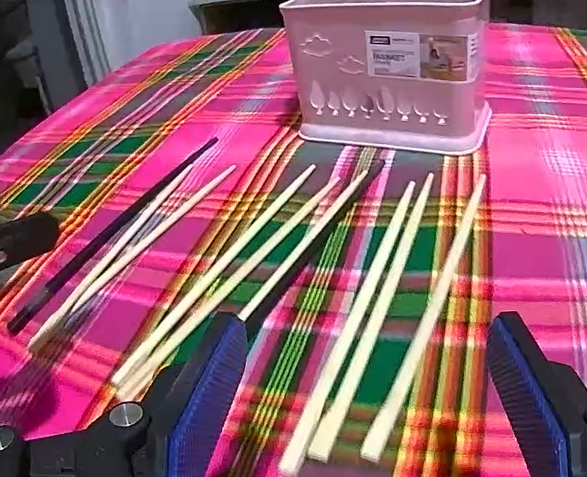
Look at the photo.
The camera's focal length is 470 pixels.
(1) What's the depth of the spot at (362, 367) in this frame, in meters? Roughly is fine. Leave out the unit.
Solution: 0.19
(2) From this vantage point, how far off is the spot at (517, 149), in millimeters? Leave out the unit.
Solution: 302
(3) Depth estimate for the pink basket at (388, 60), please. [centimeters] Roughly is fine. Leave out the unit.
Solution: 30
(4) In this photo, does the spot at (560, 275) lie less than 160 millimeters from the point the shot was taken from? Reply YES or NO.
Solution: NO
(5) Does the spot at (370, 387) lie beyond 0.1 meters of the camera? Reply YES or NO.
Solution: YES
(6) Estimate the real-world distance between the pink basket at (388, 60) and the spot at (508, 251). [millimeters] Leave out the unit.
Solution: 156
